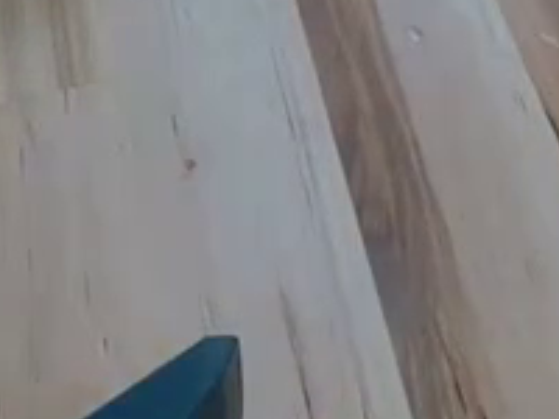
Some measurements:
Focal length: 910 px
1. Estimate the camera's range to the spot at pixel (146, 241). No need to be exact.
Roughly 18 centimeters
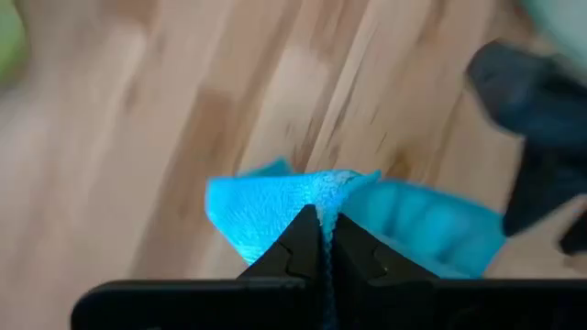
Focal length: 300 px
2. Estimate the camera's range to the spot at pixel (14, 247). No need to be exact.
Roughly 19 centimeters
